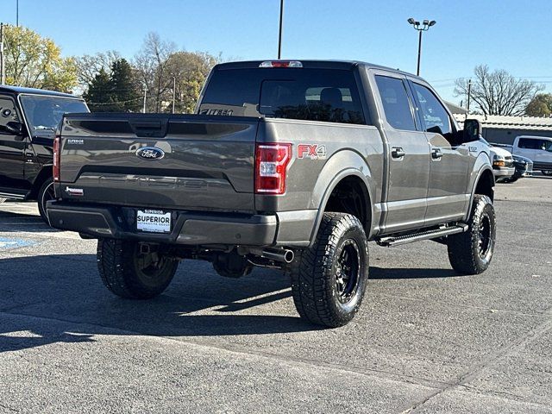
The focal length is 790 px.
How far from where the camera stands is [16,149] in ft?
39.0

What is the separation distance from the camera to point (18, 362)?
4977mm

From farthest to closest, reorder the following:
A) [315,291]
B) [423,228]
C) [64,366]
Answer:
[423,228] > [315,291] > [64,366]

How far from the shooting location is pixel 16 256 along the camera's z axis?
348 inches

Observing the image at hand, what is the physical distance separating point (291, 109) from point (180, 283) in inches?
80.6

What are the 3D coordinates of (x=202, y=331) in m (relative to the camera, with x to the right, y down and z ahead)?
(-0.55, 0.93, 5.91)

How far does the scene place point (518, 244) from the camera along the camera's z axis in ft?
37.8

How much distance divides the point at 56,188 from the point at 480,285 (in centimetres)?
441

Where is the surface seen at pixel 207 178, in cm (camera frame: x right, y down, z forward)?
(-48, -20, 552)

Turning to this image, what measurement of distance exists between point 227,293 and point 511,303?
2.64 m

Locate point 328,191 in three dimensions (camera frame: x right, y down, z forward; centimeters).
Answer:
(39, -11, 593)

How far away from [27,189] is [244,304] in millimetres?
6070

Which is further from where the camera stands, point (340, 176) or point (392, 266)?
point (392, 266)

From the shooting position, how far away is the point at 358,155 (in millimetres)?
6355

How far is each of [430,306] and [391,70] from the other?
223cm

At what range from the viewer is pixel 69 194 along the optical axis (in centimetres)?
618

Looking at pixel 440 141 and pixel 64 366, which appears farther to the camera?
pixel 440 141

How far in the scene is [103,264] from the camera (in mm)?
6781

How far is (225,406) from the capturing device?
429 centimetres

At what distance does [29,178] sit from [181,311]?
239 inches

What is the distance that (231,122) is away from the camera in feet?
17.8

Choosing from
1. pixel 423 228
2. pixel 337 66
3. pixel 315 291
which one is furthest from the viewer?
pixel 423 228

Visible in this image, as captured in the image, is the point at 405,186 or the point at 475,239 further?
the point at 475,239
